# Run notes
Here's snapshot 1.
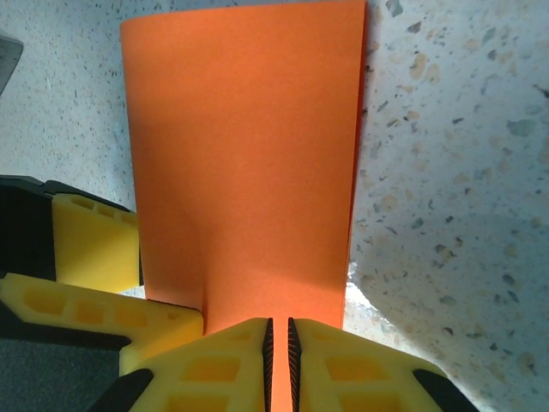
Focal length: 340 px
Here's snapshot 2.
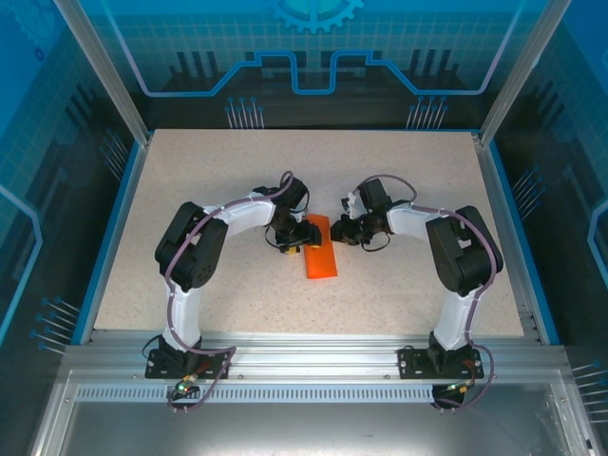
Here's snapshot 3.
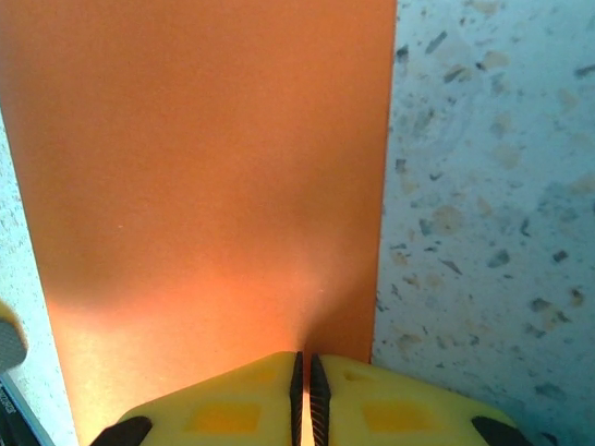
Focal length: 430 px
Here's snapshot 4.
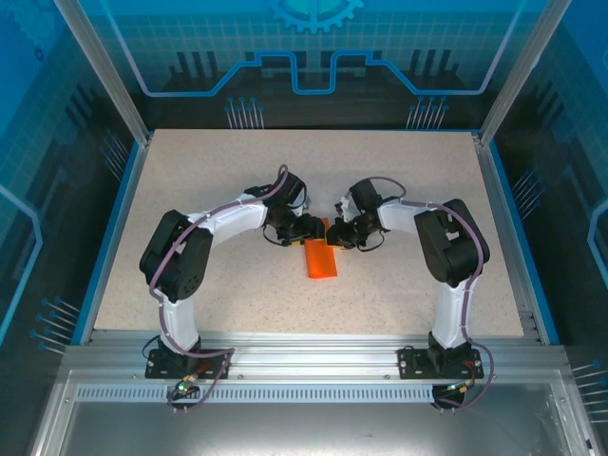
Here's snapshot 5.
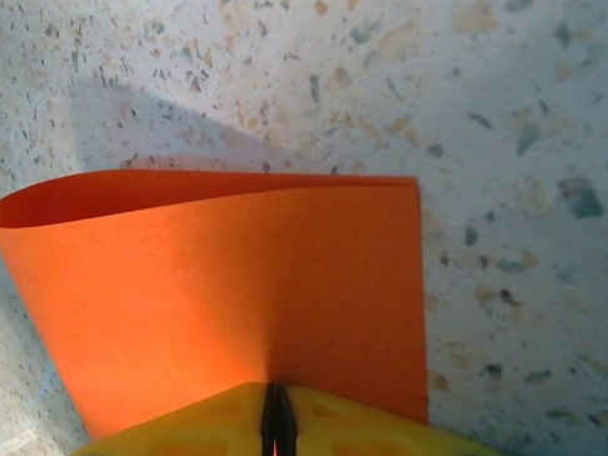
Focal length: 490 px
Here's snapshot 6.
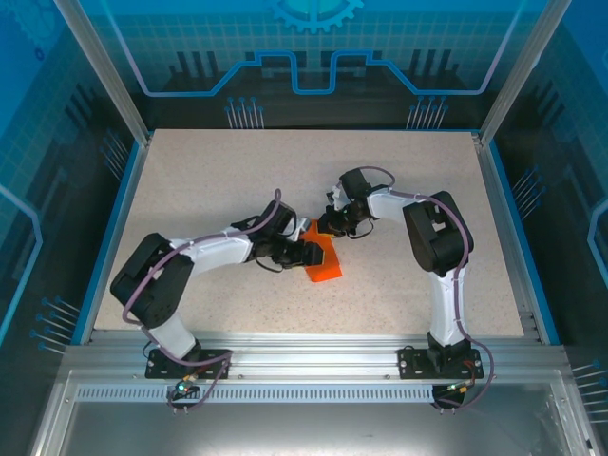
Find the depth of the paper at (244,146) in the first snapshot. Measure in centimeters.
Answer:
approx. 10.5 cm
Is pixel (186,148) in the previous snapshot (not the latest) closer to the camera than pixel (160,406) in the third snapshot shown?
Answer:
no
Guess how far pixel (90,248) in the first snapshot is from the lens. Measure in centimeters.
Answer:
approx. 15.5 cm
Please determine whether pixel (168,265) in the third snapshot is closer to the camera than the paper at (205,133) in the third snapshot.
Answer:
no
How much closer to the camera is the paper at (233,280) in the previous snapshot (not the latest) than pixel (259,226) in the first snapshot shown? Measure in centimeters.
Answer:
2.6 cm
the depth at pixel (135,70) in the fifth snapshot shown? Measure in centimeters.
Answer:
approx. 9.3 cm
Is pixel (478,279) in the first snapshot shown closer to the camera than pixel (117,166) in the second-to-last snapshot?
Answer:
yes
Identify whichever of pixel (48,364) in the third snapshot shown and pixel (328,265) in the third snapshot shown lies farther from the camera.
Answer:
pixel (48,364) in the third snapshot shown
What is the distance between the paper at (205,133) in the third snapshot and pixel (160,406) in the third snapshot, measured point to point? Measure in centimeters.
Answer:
approx. 5.2 cm
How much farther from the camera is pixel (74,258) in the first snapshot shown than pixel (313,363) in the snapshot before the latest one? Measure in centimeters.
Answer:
7.1 cm
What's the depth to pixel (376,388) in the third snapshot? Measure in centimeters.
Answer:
approx. 7.2 cm
